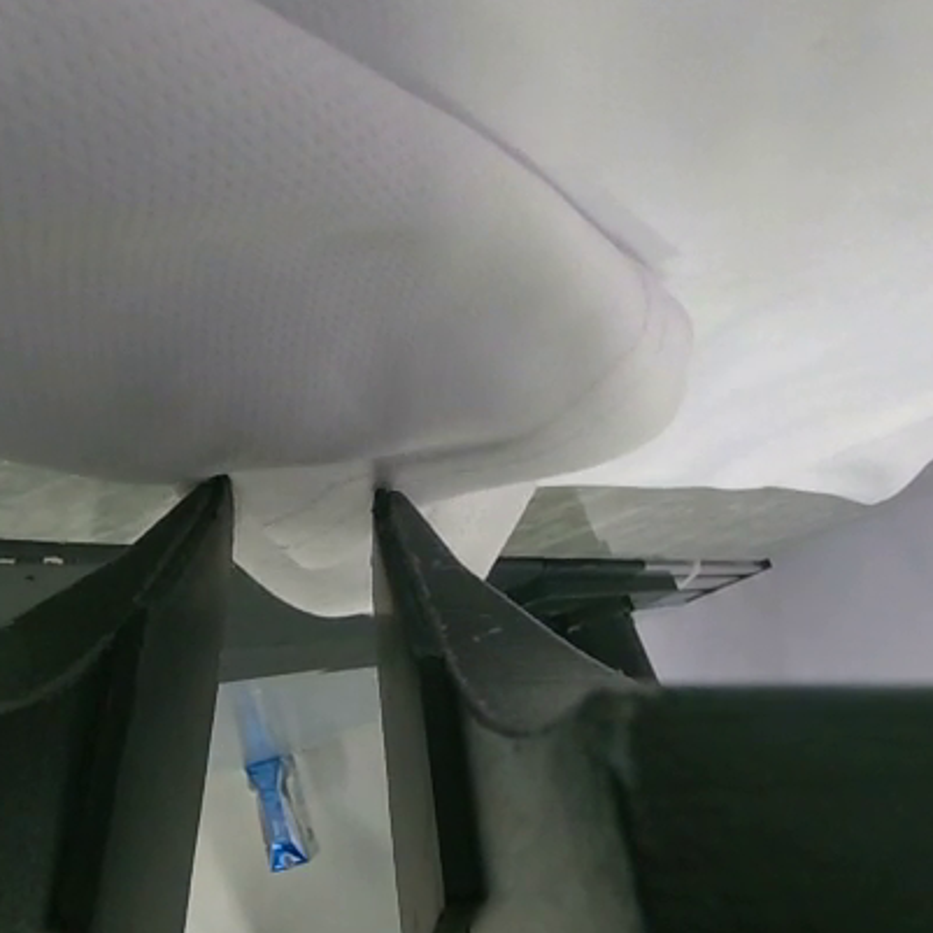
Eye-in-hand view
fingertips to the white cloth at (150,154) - 7.7 centimeters
